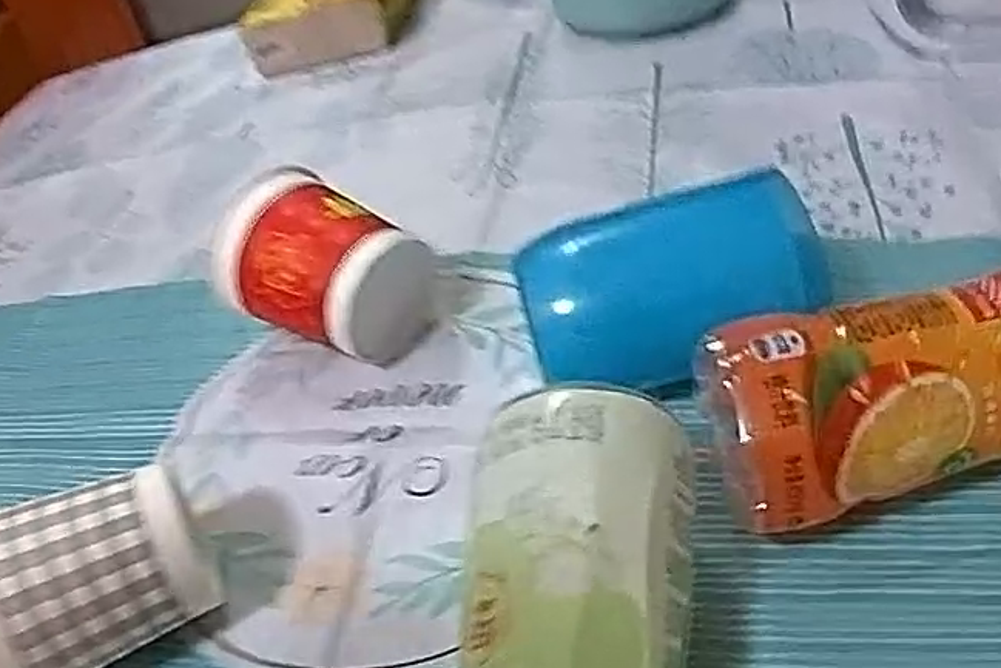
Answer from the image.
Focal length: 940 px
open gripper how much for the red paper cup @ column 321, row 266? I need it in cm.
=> I'd say 5.8 cm.
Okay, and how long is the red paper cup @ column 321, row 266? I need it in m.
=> Best guess, 0.097 m.
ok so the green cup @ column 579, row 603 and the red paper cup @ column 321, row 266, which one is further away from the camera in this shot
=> That would be the red paper cup.
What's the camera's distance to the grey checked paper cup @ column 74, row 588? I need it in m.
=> The grey checked paper cup @ column 74, row 588 sits about 0.273 m away.
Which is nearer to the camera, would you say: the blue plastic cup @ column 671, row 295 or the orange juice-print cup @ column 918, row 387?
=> The nearer one is the orange juice-print cup.
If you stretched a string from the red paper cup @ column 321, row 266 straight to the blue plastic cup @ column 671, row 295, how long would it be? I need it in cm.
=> Around 13.6 cm.
